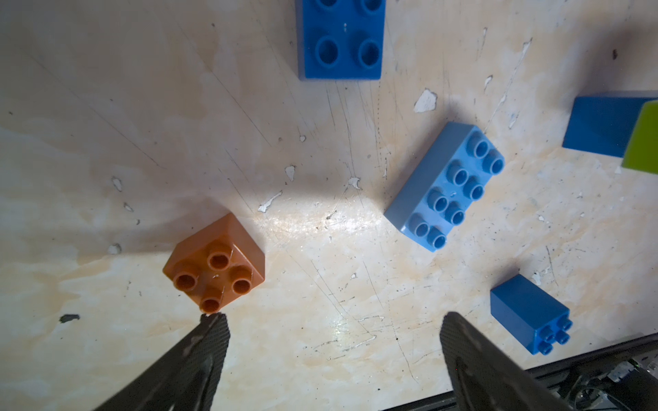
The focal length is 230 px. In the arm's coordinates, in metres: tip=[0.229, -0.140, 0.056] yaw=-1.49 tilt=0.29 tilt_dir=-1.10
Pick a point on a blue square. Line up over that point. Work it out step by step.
Blue square: pixel (458, 166)
Spot straight below the gripper: (310, 258)
Error right in the image ≈ 0.074 m
Error up in the image ≈ 0.053 m
Image right, in the arm's axes = (cos(yaw), sin(yaw)) = (cos(-1.49), sin(-1.49)) = (0.081, -0.997)
Image up, in the arm's axes = (-sin(yaw), cos(yaw)) = (0.997, 0.081)
Move = error right × image right + error up × image up = 0.074 × (0.081, -0.997) + 0.053 × (0.997, 0.081) = (0.059, -0.069) m
New position = tip + move = (0.229, -0.140) + (0.059, -0.069) = (0.288, -0.209) m
Distance to move = √(0.059² + (-0.069)²) = 0.091 m
Lined up already (within 0.02 m)? 0.091 ≥ 0.02, so no
